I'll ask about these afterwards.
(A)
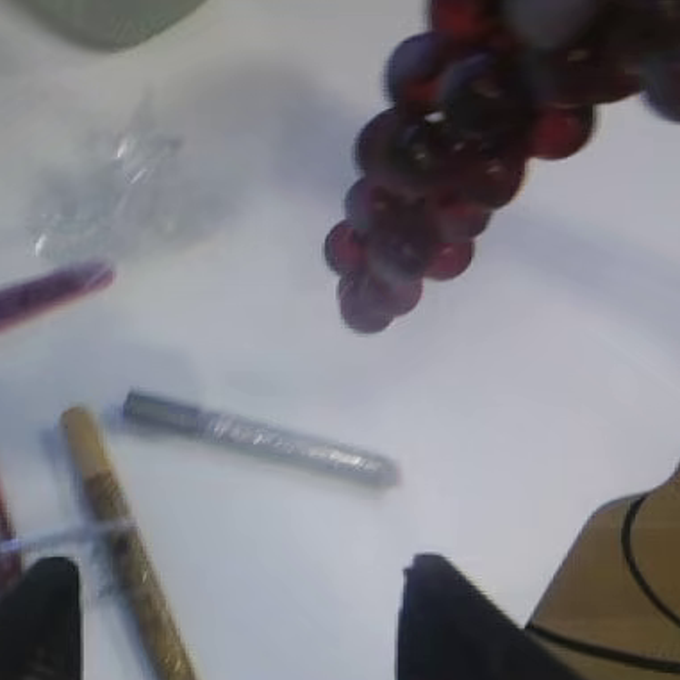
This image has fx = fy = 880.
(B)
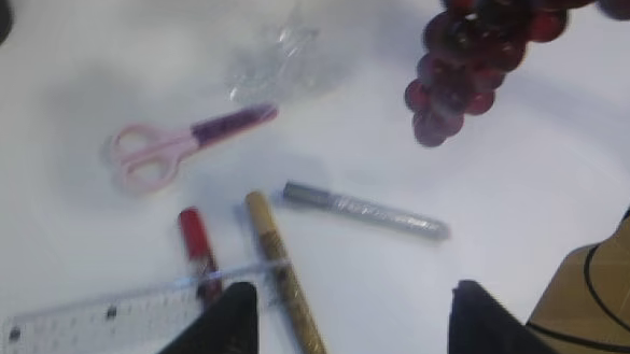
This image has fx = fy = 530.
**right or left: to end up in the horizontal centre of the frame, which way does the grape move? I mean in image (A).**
left

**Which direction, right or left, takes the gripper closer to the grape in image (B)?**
right

